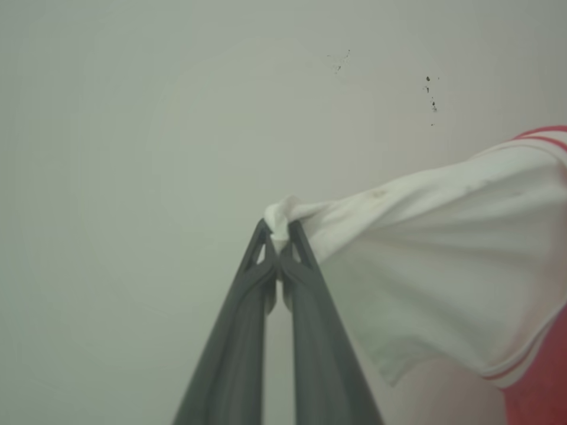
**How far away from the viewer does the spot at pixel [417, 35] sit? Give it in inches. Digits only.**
11.3

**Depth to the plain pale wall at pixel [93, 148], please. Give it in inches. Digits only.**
11.7

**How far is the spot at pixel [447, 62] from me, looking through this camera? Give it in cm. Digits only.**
28.9

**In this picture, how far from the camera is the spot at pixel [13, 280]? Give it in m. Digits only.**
0.304

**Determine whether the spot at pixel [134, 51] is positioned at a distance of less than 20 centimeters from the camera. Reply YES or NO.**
NO

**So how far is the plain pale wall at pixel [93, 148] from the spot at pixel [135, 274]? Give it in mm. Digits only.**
137

